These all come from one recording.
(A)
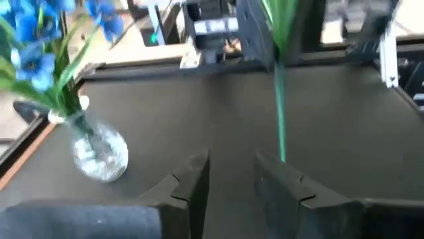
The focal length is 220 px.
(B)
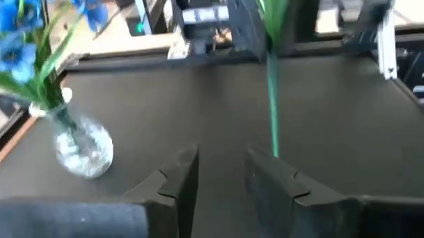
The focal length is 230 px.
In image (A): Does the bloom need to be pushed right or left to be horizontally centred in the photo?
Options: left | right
right
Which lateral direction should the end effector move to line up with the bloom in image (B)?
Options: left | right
left
